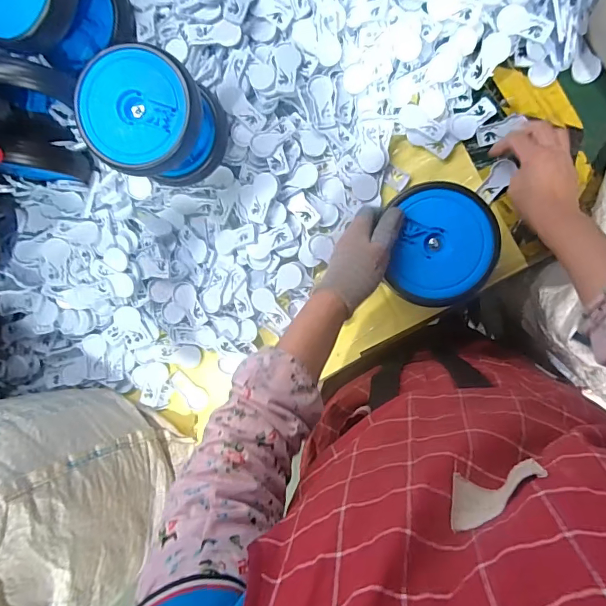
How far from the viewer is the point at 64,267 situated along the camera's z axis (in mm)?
615

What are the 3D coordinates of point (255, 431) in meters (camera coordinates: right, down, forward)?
(-0.039, 0.109, 0.367)

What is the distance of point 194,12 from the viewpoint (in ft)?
1.786

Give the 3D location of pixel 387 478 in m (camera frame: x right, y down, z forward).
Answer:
(0.054, 0.111, 0.266)

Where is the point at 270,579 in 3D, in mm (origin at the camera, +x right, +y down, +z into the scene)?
(-17, 157, 245)

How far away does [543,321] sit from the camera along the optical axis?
1.781 ft

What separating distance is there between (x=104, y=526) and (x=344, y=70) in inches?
24.67

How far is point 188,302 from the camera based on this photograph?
0.603 metres

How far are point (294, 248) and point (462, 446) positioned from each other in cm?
36.4

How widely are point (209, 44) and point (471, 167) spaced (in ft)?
1.229

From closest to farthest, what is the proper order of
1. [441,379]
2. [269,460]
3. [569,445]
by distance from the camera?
[569,445], [269,460], [441,379]

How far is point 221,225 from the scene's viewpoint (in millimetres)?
589

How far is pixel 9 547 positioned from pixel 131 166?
1.278 ft

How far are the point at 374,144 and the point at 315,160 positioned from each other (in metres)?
0.082

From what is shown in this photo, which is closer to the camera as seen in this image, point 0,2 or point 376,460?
point 376,460

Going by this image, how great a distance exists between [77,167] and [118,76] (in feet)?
0.541

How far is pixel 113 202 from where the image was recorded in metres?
0.598

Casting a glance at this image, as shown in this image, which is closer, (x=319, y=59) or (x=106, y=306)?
(x=319, y=59)

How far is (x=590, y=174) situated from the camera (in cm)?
51.3

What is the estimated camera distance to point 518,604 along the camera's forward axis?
0.551ft

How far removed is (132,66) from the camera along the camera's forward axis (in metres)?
0.454

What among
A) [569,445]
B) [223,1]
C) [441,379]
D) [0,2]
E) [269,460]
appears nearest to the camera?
[569,445]
